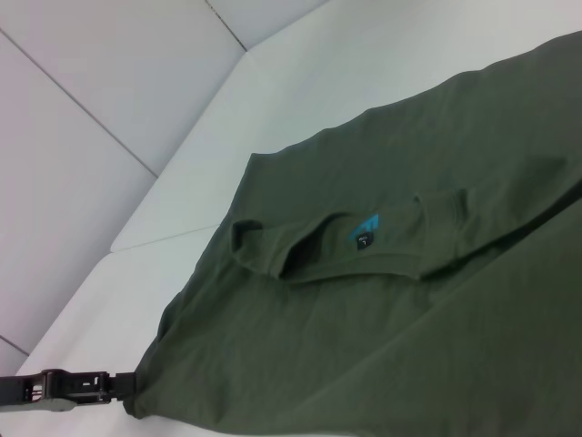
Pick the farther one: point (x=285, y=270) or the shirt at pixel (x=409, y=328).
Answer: point (x=285, y=270)
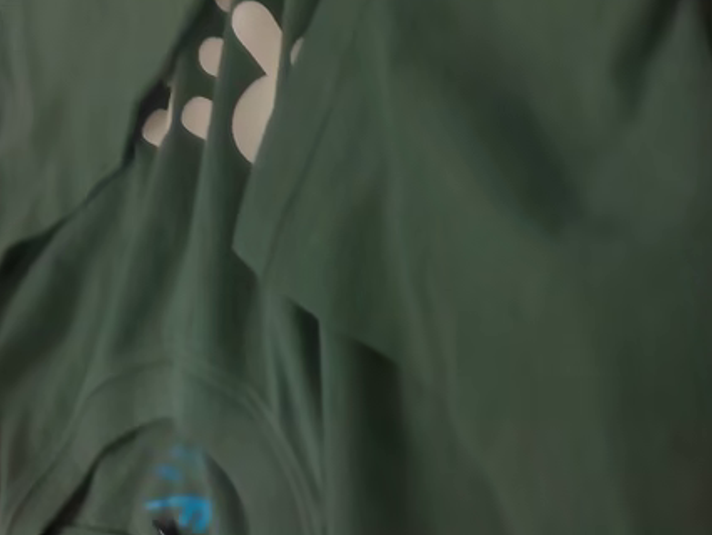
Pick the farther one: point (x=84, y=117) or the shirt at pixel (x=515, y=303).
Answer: point (x=84, y=117)
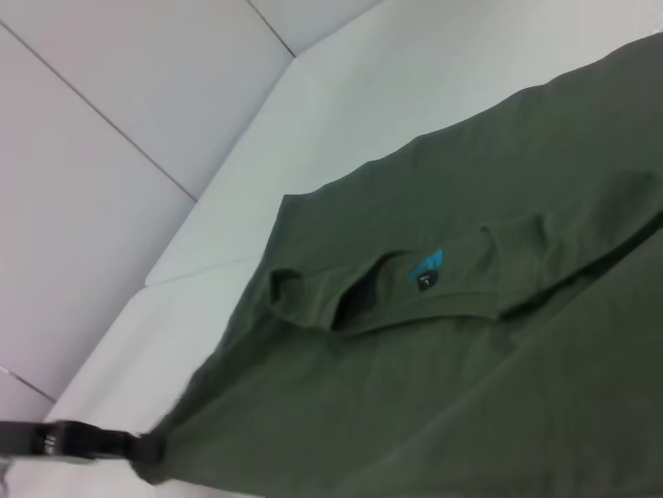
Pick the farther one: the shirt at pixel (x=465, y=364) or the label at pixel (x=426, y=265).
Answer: label
